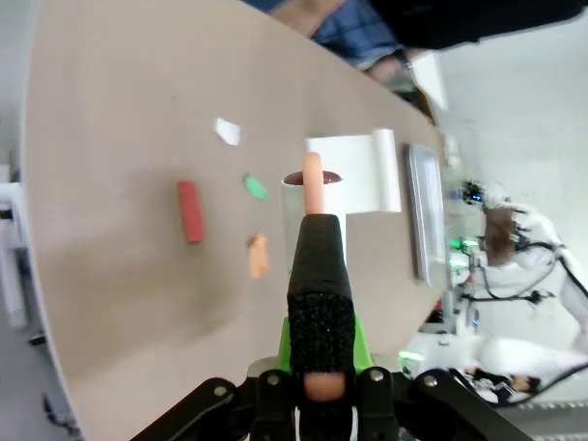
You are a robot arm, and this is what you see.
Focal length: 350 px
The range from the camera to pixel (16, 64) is 77 cm.
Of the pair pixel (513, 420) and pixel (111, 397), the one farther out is pixel (513, 420).
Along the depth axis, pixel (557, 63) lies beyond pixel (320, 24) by 204 cm.
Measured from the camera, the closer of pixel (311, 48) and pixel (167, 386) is pixel (167, 386).
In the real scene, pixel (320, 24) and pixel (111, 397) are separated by 71 cm, point to point.
